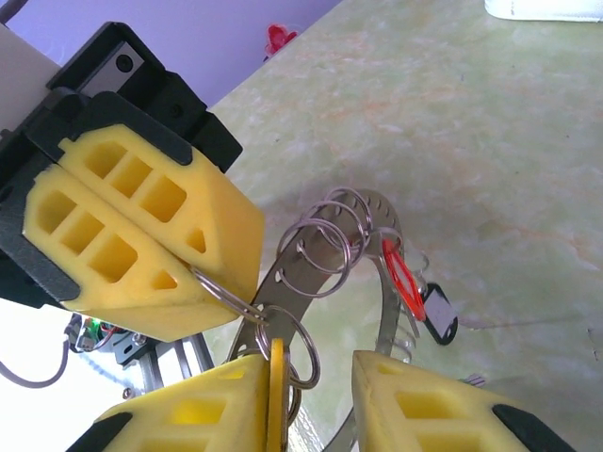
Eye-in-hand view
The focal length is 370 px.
Question: The surface at (339, 340) closer than 0.14 metres to the lens?
Answer: Nope

Question: What's the range from the camera to the surface at (490, 69)?
Answer: 0.359 metres

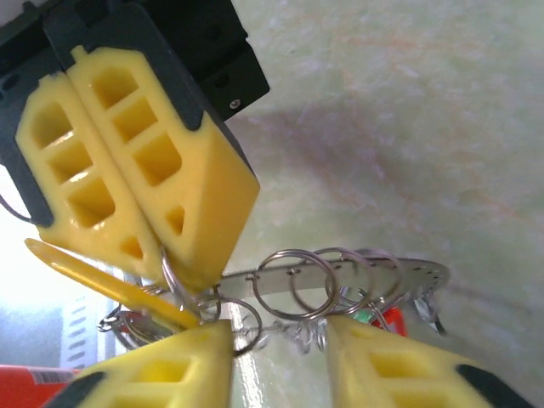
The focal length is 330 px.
Question: The surface at (151, 102) closer than 0.042 metres to the lens?
Answer: Nope

Question: What's the range from the camera to the surface at (170, 286)?
Answer: 0.074 metres

